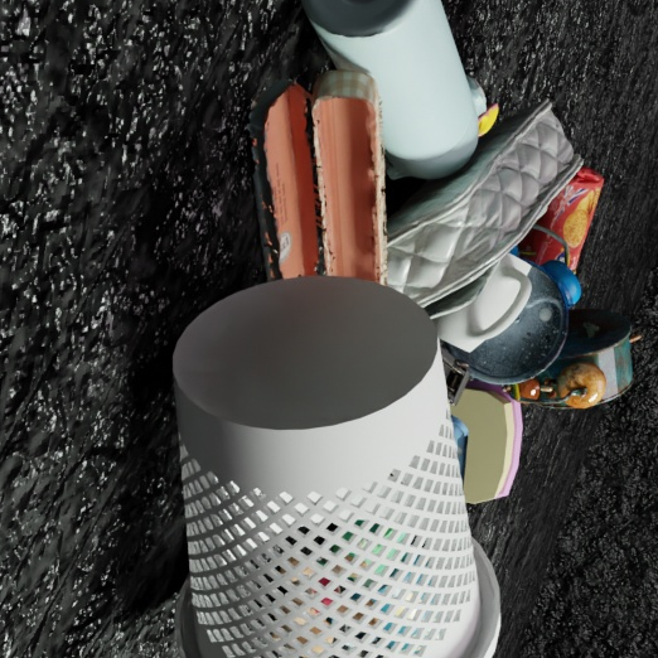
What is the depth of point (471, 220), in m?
0.771
